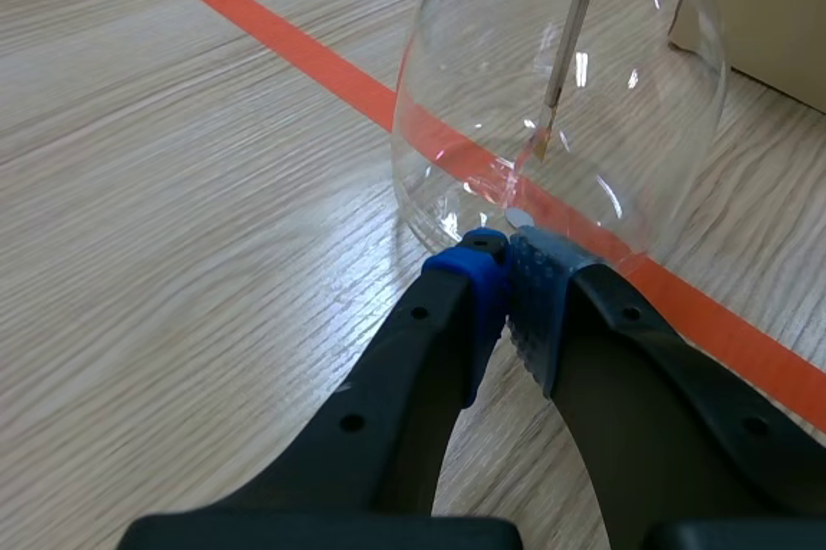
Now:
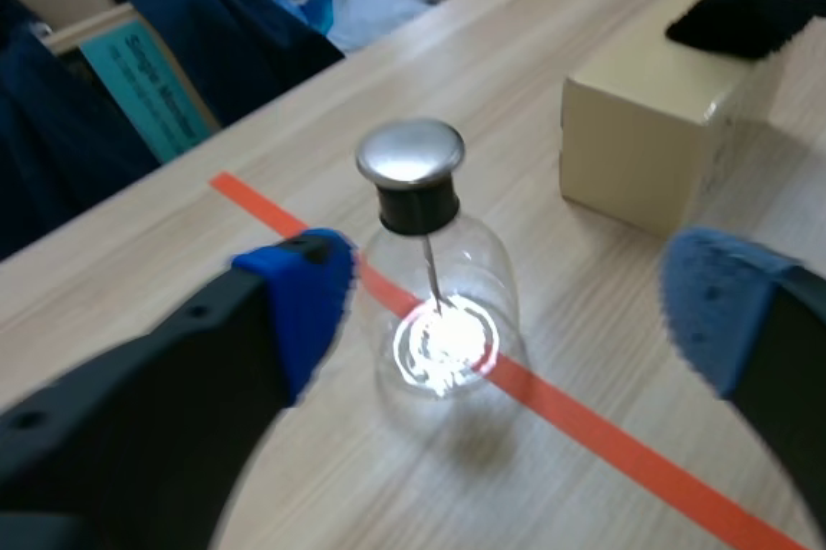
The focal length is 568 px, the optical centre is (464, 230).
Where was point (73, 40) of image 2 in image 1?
out of view
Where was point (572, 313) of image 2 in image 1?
[721, 198]
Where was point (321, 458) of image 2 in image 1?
[284, 386]
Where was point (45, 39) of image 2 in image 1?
out of view
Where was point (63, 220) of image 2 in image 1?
out of view
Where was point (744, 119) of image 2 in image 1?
out of view
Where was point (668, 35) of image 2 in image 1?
out of view
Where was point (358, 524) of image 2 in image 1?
hidden
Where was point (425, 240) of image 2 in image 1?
out of view
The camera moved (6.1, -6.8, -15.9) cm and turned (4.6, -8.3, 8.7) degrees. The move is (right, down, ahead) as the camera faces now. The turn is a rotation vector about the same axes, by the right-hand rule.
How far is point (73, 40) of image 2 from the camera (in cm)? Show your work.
Same point in image 1: out of view, so can't triangulate
Depth ≈ 52.4 cm
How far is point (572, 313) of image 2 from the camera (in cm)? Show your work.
Same point in image 1: (721, 198)
Lens distortion: small
With the camera's turn undone = (721, 198) rotated by (-4.6, 8.3, -8.7) degrees = (821, 195)
Shift in x = 821 - 572 = 249 px
Pixels from centre = 821 - 464 = 357 px
Depth = (focal length × move right - pixels from centre × move ahead) / shift = (568 × 6.1 - 357 × (-15.9)) / 249 = (3464.8 - (-5676.3)) / 249 = 9141.1 / 249 = 36.7 cm
